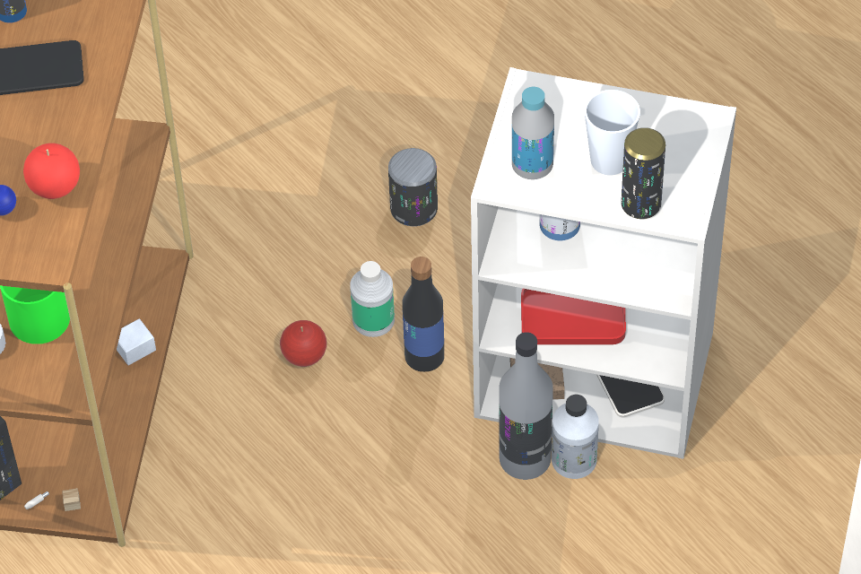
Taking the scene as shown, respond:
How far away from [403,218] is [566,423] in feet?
1.692

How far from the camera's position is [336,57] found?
4645 millimetres

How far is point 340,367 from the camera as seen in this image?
429.3 centimetres

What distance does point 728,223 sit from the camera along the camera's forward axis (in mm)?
4434

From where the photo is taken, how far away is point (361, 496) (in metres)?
4.160

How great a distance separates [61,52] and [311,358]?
2.240 ft

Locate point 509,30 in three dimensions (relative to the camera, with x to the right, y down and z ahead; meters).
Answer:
(0.129, -0.417, 4.671)

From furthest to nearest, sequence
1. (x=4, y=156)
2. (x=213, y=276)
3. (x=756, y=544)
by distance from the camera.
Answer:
(x=213, y=276) > (x=756, y=544) > (x=4, y=156)

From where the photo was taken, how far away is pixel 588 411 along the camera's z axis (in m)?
4.087

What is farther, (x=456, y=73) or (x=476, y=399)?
(x=456, y=73)

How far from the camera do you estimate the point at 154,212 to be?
447.0 centimetres

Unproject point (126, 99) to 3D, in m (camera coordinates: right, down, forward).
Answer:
(-0.488, -0.302, 4.604)

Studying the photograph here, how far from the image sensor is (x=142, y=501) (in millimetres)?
4163

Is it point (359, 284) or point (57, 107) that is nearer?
point (57, 107)

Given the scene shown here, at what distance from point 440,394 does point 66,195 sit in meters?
0.799

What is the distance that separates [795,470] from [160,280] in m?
1.006

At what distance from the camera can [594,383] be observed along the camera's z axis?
425.6 cm

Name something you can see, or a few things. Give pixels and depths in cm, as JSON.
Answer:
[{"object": "can", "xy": [643, 173], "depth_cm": 368.9}, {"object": "block", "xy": [135, 342], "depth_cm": 426.5}]
